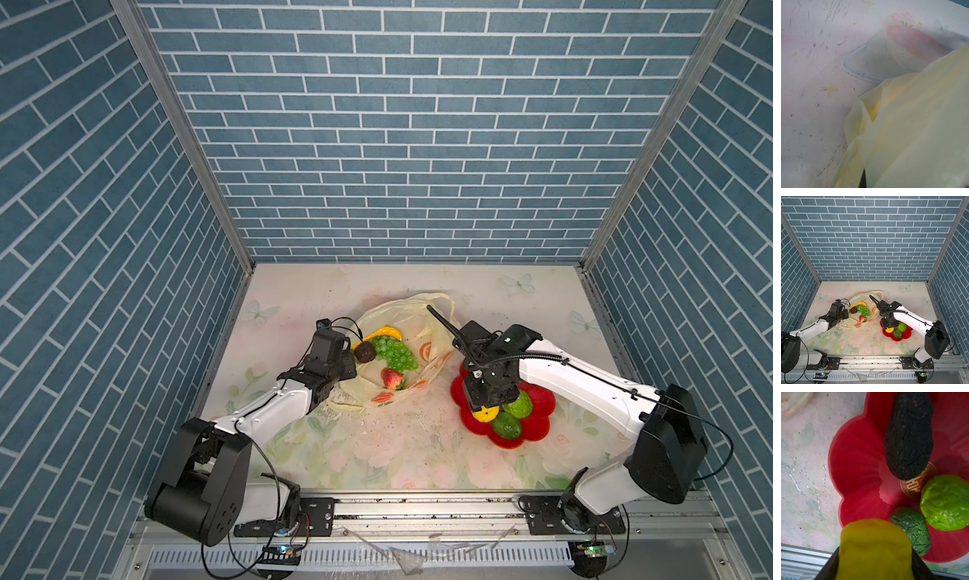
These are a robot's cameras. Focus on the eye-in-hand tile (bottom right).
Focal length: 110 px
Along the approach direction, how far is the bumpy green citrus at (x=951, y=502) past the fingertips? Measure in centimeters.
4.3 cm.
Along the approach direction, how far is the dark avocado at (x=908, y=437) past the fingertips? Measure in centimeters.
5.0 cm.
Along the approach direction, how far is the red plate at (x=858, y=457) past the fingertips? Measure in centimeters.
7.7 cm.
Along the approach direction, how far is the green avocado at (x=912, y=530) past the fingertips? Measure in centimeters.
4.6 cm.
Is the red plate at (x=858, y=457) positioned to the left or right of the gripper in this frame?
Left.
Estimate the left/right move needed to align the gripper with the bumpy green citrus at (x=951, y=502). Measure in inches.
Right: 3.7 in.
